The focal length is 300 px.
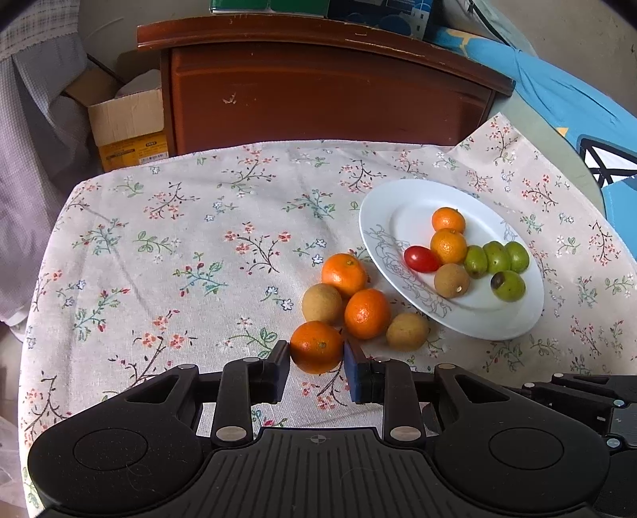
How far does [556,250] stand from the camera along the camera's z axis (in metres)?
0.31

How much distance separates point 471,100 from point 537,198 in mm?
170

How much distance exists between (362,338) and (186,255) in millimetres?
148

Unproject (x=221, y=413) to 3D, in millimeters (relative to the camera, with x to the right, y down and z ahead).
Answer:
(-26, 36, 69)

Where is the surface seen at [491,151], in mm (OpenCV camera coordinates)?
(256, -185, 362)

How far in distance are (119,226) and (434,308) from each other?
0.28 meters

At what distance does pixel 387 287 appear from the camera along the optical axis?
0.23m

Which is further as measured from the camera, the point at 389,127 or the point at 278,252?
the point at 389,127

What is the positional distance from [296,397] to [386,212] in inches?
7.42

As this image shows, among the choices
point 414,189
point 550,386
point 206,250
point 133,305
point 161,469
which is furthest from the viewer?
point 414,189

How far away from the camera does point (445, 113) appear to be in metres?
0.35

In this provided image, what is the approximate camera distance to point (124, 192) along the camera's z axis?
253 mm

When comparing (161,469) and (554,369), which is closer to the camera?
(161,469)

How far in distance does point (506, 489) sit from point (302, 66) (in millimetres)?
347

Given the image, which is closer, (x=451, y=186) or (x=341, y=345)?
(x=341, y=345)

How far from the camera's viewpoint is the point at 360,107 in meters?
0.32

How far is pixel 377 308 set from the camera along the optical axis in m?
0.18

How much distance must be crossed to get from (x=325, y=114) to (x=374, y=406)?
0.31m

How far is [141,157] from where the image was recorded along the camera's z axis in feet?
1.30

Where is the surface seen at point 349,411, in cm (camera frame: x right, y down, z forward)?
(1.8, 8.1, 16.3)

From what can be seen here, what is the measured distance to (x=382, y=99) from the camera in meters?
0.32

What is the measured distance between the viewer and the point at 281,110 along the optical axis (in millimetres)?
297

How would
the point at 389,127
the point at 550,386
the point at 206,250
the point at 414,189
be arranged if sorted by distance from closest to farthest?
the point at 550,386, the point at 206,250, the point at 414,189, the point at 389,127
